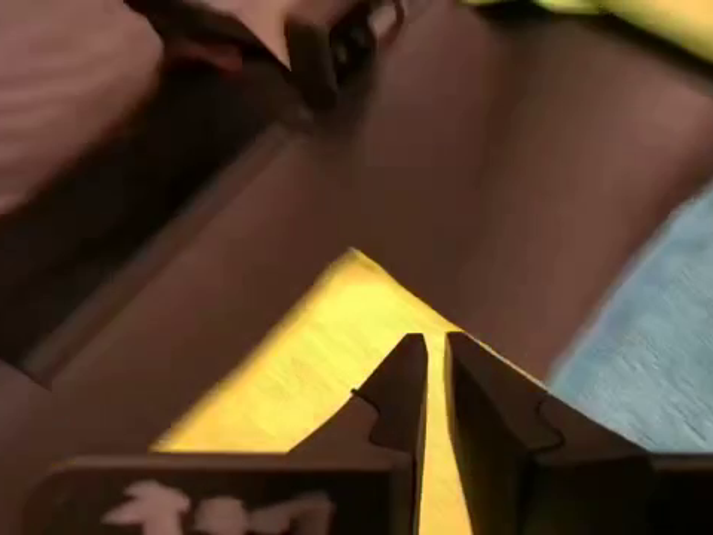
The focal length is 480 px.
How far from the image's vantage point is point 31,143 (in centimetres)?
51.4

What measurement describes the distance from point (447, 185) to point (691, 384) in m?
0.132

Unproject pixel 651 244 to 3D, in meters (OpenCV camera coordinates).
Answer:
(0.131, -0.010, 0.205)

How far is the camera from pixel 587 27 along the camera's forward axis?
0.297 m

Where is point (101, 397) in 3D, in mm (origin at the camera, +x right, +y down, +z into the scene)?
(-95, 49, 185)

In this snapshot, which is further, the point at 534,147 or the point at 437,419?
the point at 534,147

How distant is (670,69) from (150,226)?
476 mm

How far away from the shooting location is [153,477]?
1.42 inches

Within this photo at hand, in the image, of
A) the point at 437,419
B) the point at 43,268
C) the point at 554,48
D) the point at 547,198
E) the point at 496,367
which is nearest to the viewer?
the point at 496,367

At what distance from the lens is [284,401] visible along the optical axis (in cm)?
17.6

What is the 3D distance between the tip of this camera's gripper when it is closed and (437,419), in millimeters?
72

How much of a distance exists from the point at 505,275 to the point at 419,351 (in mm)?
124

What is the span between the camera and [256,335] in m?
0.195

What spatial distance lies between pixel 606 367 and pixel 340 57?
0.193 meters

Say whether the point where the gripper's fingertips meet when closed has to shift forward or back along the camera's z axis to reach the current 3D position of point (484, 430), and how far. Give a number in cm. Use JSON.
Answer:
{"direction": "back", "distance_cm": 3.6}

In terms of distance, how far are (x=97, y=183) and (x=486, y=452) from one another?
0.561 m

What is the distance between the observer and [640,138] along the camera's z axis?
9.60 inches

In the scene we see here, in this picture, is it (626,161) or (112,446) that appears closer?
(112,446)

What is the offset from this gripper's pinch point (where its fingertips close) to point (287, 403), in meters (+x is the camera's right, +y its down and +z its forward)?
(-0.042, 0.030, 0.068)

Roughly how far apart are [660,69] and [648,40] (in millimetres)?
27

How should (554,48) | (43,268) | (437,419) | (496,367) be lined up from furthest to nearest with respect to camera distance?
(43,268) → (554,48) → (437,419) → (496,367)

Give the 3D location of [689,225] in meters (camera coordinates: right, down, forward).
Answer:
(0.148, -0.019, 0.203)

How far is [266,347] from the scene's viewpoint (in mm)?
190

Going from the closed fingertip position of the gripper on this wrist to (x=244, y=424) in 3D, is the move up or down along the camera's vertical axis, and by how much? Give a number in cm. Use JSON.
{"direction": "down", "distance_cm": 3.7}

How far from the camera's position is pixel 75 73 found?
21.64 inches

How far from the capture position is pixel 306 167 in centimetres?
24.3
